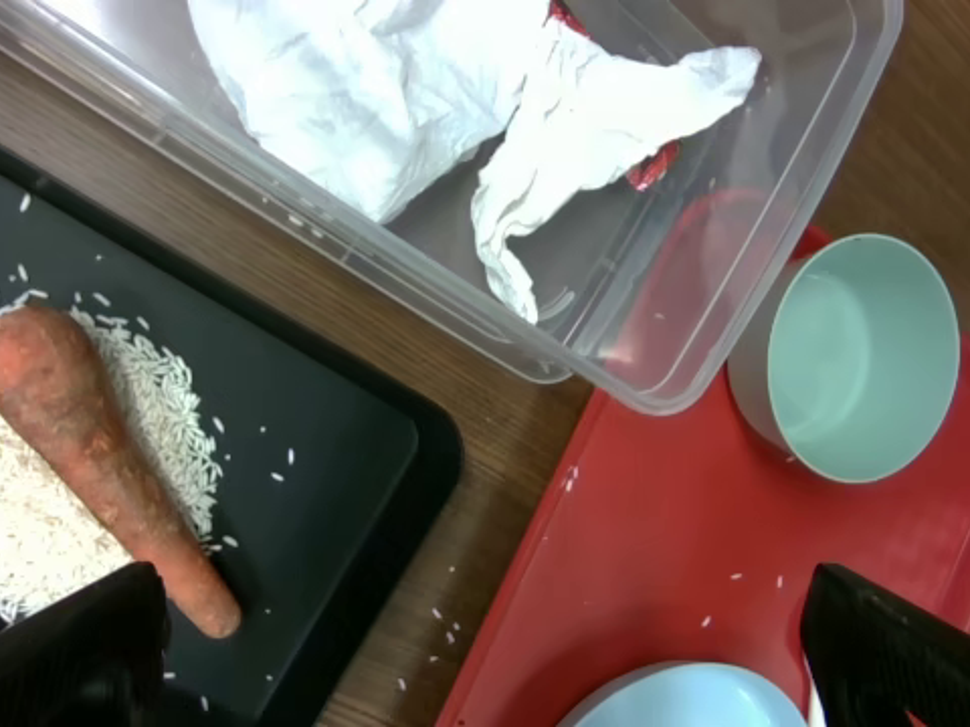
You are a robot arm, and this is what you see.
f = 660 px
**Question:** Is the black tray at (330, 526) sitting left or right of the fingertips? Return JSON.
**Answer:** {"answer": "left"}

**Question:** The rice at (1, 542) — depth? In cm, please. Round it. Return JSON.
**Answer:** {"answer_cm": 25}

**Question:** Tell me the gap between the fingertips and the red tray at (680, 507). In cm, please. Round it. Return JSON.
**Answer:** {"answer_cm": 27}

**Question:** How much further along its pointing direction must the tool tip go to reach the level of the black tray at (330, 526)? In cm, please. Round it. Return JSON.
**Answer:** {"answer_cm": 16}

